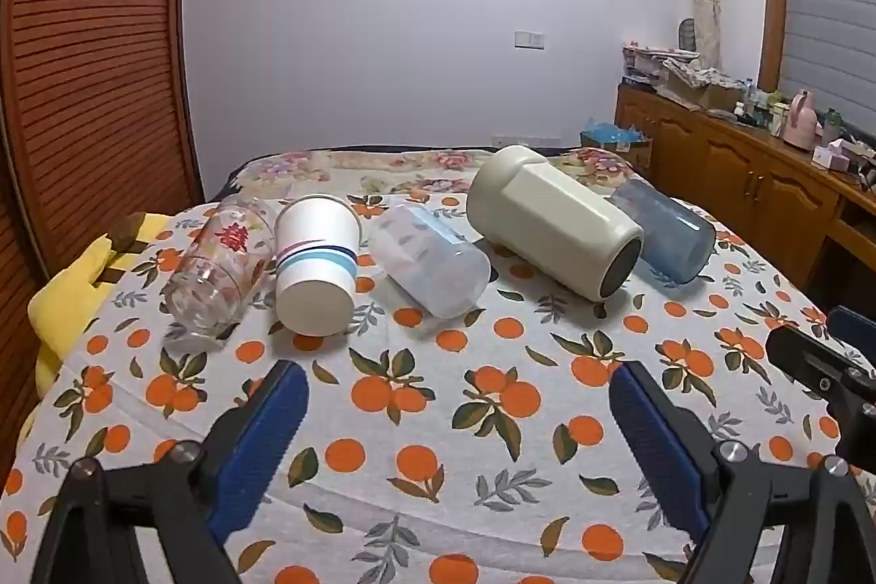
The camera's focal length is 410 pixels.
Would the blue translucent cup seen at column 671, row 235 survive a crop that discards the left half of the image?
Yes
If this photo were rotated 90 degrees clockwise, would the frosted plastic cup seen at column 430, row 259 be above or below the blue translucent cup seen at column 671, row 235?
Above
